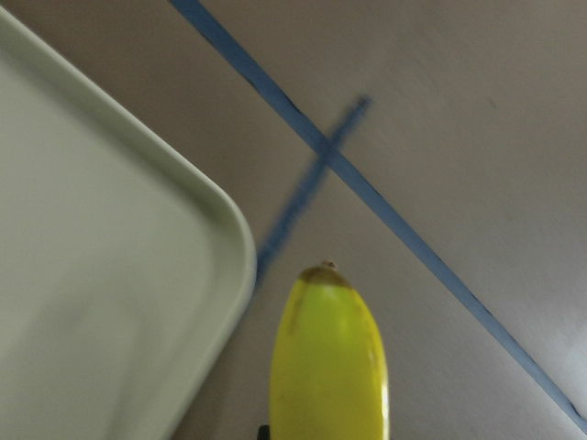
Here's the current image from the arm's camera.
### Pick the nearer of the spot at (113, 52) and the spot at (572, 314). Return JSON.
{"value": "spot at (113, 52)"}

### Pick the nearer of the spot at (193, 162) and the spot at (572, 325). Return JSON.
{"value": "spot at (193, 162)"}

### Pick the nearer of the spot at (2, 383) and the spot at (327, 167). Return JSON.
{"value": "spot at (2, 383)"}

